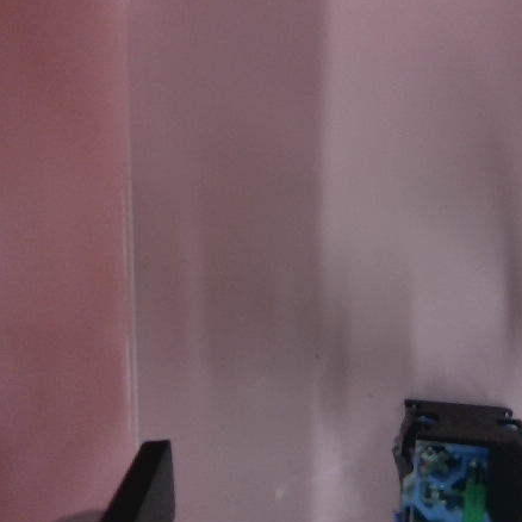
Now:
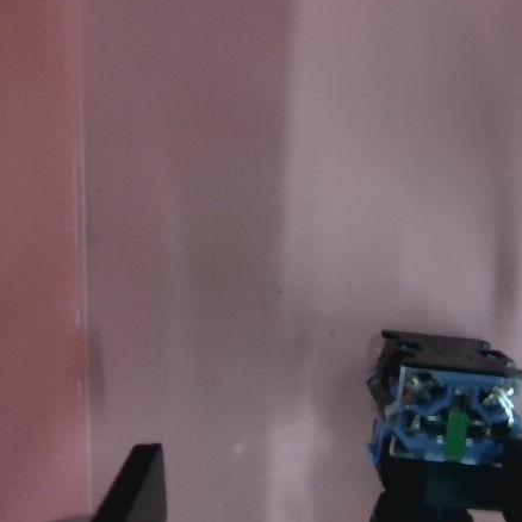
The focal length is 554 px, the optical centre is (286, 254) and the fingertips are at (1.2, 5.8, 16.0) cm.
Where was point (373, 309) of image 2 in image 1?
[400, 376]
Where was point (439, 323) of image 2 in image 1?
[461, 391]
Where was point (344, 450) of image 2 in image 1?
[372, 514]
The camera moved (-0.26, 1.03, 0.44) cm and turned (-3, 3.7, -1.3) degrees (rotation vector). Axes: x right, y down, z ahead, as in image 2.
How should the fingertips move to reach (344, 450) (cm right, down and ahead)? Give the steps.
In image 1: (372, 514)
Lens distortion: small
With the camera's turn undone = (372, 514) rotated by (3, -3.7, 1.3) degrees = (329, 479)
Disparity in y = 479 - 450 = 29 px
Pixels from centre = 479 - 254 = 225 px
Depth = (focal length · move down - pixels from centre · move ahead) / disparity = (554 · 1.03 - 225 · 0.44) / 29 = (570.62 - 99) / 29 = 471.62 / 29 = 16.3 cm
Right of the camera = (x - centre x) · depth / focal length = (344 - 286) · 16.3 / 554 = 1.7 cm
Down from the camera = (y - centre y) · depth / focal length = (450 - 254) · 16.3 / 554 = 5.8 cm
Offset = (right, down, depth) - fingertips = (1.7, 5.8, 16.3) - (1.2, 5.8, 16.0) = (0.5, 0.0, 0.3) cm
Between the fingers? yes
